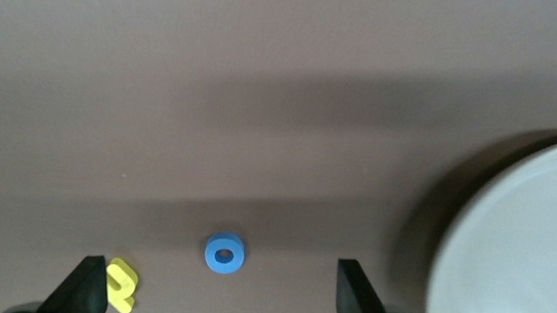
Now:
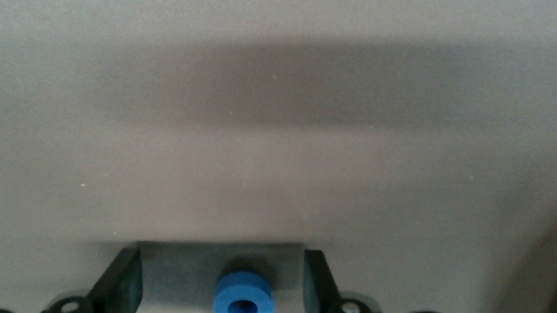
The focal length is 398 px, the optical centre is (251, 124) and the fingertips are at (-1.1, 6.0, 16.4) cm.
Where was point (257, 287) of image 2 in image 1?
[234, 241]
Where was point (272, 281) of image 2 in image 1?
[244, 237]
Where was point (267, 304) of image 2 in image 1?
[240, 253]
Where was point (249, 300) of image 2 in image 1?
[228, 249]
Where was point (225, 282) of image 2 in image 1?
[214, 237]
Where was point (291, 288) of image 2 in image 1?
[258, 243]
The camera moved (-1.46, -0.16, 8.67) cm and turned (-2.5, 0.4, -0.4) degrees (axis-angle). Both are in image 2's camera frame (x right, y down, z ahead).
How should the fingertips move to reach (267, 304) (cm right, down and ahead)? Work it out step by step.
Match in image 1: (240, 253)
Lens distortion: small
With the camera's turn undone = (240, 253) rotated by (2.5, -0.4, 0.4) degrees = (237, 234)
Disparity in y = 234 - 304 = -70 px
Pixels from centre = 234 - 124 = 110 px
Depth = (focal length * move down - pixels from centre * move ahead) / disparity = (398 * (-0.16) - 110 * 8.67) / (-70) = (-63.68 - 953.7) / (-70) = -1017.38 / (-70) = 14.5 cm
Right of the camera = (x - centre x) * depth / focal length = (267 - 251) * 14.5 / 398 = 0.6 cm
Down from the camera = (y - centre y) * depth / focal length = (304 - 124) * 14.5 / 398 = 6.6 cm
Offset = (right, down, depth) - fingertips = (0.6, 6.6, 14.5) - (-1.1, 6.0, 16.4) = (1.7, 0.6, -1.9) cm
Between the fingers? yes
